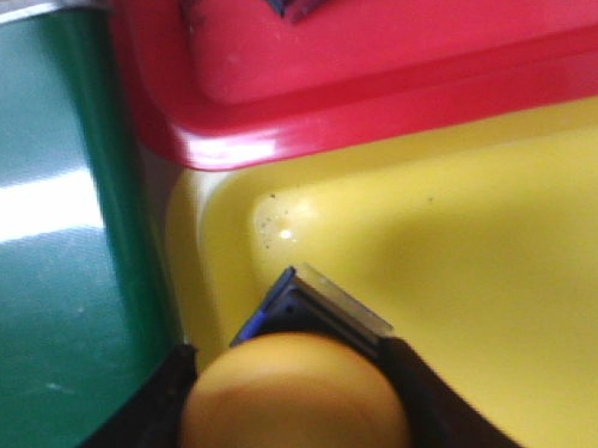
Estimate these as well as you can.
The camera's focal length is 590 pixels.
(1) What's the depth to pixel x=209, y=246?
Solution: 199 mm.
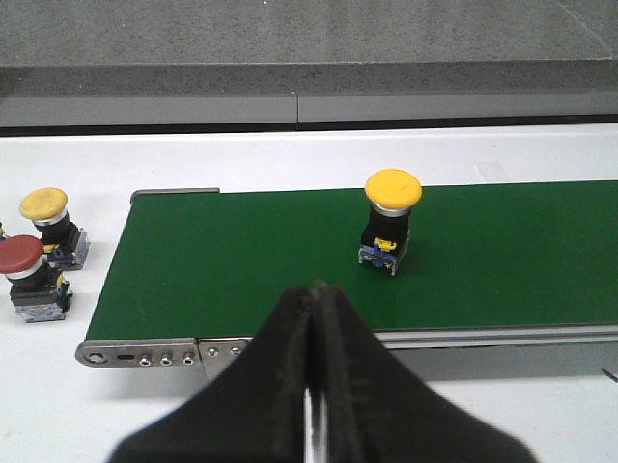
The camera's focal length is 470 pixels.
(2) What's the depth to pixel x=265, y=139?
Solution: 608 mm.
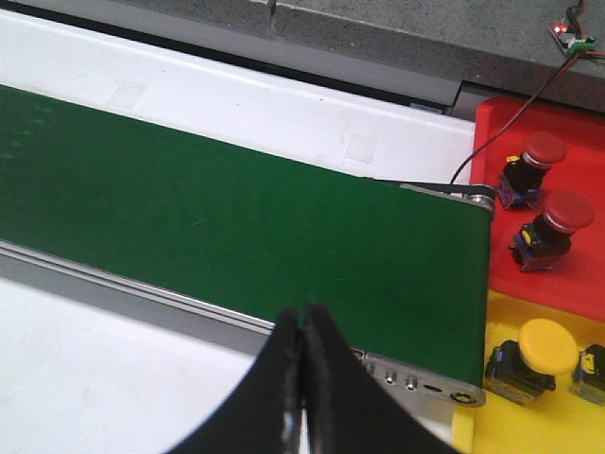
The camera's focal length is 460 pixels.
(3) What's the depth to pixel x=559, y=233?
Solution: 387 mm.
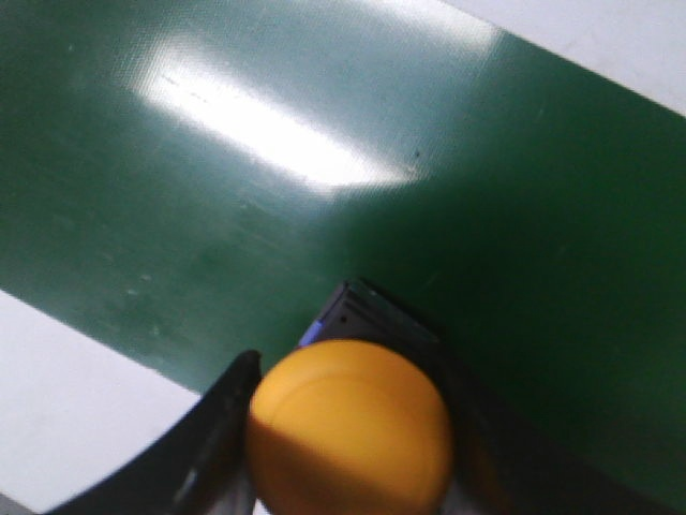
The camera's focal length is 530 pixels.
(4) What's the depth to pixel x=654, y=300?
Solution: 162 mm.
